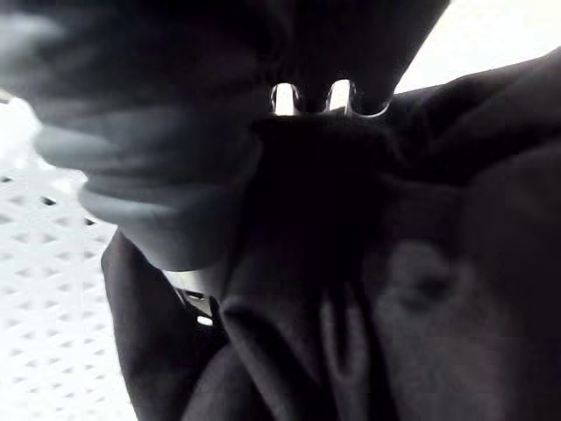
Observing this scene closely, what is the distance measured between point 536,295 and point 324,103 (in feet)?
0.246

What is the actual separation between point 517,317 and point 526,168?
47 millimetres

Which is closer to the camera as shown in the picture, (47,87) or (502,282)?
(47,87)

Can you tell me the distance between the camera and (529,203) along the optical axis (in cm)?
7.8

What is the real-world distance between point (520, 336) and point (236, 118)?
8.5cm

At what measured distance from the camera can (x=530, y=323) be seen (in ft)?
0.209

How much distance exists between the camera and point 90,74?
4.6 cm

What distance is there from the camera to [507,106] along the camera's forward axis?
9.4 centimetres

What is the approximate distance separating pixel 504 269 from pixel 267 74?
81 millimetres

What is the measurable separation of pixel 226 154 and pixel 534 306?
8.4 centimetres

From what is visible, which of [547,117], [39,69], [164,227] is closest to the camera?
[39,69]

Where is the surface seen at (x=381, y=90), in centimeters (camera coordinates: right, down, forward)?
(2.9, -3.4, 7.1)

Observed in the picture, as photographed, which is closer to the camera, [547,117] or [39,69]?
[39,69]

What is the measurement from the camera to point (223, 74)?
52mm

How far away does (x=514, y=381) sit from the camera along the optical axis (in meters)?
0.062

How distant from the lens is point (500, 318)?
6.7cm

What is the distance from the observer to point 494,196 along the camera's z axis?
0.277 feet

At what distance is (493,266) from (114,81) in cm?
10.2

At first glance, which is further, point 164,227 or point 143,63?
point 164,227

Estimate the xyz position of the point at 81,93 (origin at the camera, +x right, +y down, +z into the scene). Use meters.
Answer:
(-0.035, -0.023, 0.049)

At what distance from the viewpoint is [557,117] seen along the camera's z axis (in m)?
0.086

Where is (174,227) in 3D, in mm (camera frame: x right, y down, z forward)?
(-24, 2, 66)

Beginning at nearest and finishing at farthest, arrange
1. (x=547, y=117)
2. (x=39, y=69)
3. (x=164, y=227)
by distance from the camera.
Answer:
(x=39, y=69) < (x=164, y=227) < (x=547, y=117)
